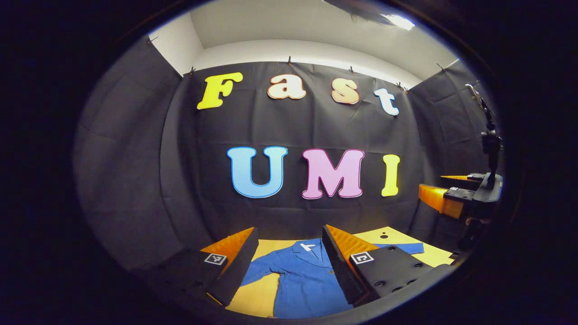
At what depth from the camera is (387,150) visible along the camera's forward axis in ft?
2.50

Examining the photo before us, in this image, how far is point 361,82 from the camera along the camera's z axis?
747mm

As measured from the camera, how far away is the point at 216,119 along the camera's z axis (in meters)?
0.77

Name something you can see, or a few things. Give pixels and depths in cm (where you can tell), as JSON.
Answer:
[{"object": "ceiling light", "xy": [399, 21]}, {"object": "yellowish wooden tabletop", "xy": [388, 237], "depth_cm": 62.8}, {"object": "plain white ceiling", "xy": [280, 22]}]

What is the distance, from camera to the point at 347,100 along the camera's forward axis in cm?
76.4

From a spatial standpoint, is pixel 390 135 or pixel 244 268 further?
pixel 390 135

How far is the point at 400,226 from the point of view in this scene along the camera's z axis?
781mm

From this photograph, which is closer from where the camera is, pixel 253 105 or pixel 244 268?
pixel 244 268

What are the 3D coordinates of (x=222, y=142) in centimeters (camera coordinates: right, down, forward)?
(-38.9, -16.2, 77.2)

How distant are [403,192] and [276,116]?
3.384 ft

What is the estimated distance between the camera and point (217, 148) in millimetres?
774

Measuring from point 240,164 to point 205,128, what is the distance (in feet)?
1.20

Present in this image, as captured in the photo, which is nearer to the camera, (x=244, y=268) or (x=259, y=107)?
(x=244, y=268)

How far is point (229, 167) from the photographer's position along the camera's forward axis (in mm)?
777

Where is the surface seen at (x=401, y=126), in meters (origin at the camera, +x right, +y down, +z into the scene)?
(0.794, -0.325, 0.750)

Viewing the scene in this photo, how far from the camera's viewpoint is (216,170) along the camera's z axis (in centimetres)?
77.9

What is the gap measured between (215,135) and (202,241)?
31.49 inches

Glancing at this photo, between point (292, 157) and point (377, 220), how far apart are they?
2.451ft
